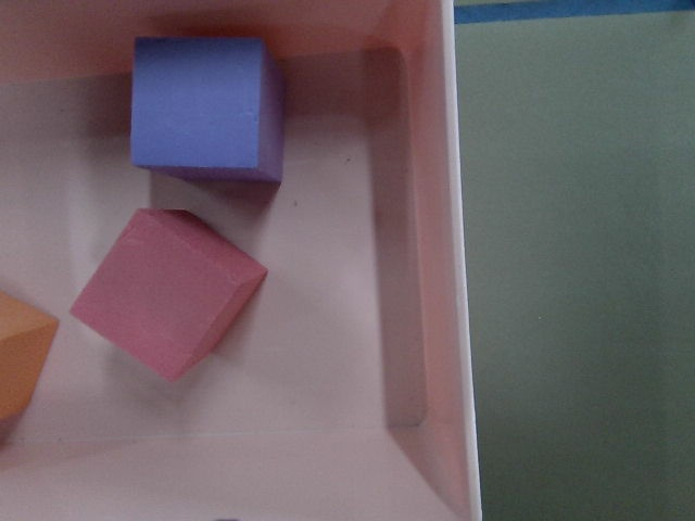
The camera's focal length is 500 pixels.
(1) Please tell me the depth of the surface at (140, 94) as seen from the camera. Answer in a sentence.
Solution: Along the camera's viewing axis, the surface at (140, 94) is 23.8 centimetres out.
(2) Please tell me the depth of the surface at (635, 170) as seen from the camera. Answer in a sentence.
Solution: Along the camera's viewing axis, the surface at (635, 170) is 28.3 centimetres out.
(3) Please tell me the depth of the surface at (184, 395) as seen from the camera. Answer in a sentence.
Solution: Along the camera's viewing axis, the surface at (184, 395) is 30.7 centimetres out.
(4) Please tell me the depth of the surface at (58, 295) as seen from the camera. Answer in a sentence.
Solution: Along the camera's viewing axis, the surface at (58, 295) is 30.9 centimetres out.
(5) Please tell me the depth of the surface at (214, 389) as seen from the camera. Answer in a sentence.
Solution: Along the camera's viewing axis, the surface at (214, 389) is 30.5 centimetres out.
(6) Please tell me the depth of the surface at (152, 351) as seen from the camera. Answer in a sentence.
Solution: Along the camera's viewing axis, the surface at (152, 351) is 24.1 centimetres out.
